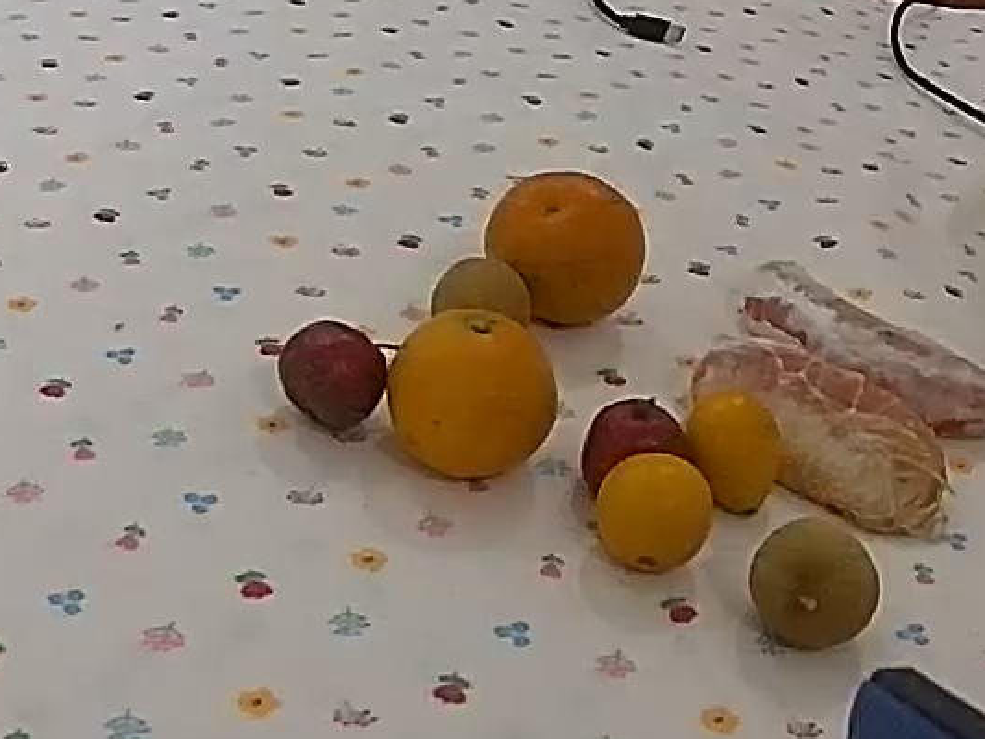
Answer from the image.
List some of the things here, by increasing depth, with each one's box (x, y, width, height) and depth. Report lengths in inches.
1. small yellow fruit: [748, 517, 132, 133], 10.5 in
2. small yellow fruit: [595, 453, 118, 120], 11.1 in
3. orange fruit: [388, 309, 170, 170], 11.6 in
4. small yellow fruit: [686, 390, 96, 125], 12.2 in
5. wrapped bread: [691, 338, 255, 196], 12.5 in
6. small yellow fruit: [431, 255, 101, 68], 13.5 in
7. orange fruit: [484, 172, 161, 155], 14.0 in

